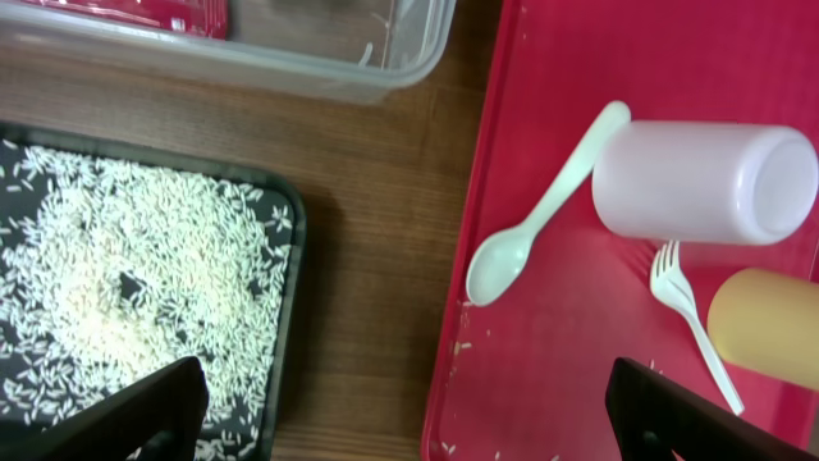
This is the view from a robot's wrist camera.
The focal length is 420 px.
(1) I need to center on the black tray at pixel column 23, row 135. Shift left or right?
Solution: Left
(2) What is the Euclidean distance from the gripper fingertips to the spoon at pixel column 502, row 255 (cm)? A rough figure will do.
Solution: Around 18 centimeters
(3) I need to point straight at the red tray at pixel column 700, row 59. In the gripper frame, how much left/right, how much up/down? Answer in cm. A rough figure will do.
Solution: Right by 20 centimeters; up by 5 centimeters
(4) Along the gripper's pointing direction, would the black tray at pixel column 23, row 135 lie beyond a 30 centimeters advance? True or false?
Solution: False
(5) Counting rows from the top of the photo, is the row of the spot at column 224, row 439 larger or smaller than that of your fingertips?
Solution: Larger
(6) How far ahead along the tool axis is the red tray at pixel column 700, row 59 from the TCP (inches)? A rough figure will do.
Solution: Around 9 inches
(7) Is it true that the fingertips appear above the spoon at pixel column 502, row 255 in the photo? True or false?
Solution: False
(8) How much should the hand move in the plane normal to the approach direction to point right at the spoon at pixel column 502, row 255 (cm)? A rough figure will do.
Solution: Right by 6 centimeters; down by 6 centimeters
